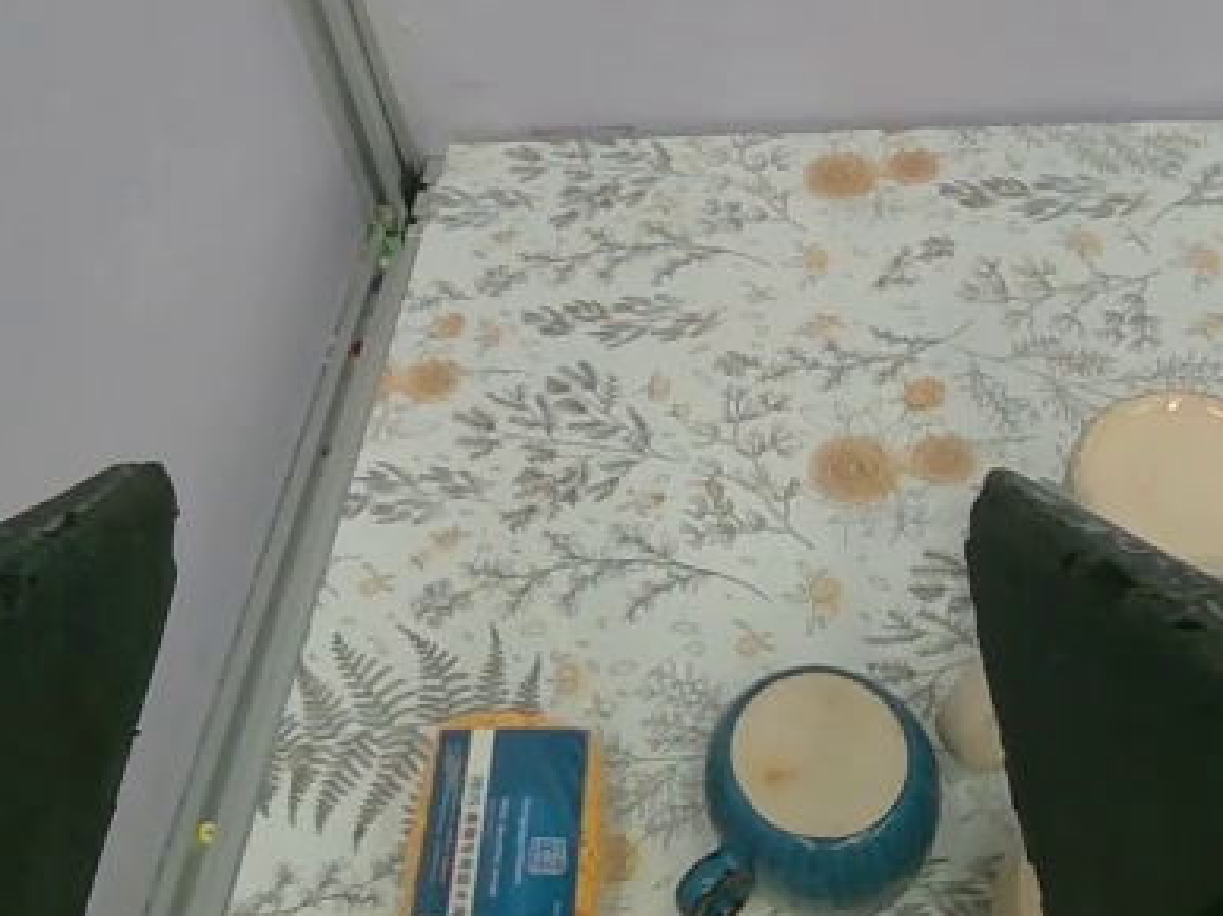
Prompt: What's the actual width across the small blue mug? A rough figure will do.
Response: 79 mm

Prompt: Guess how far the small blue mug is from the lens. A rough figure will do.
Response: 476 mm

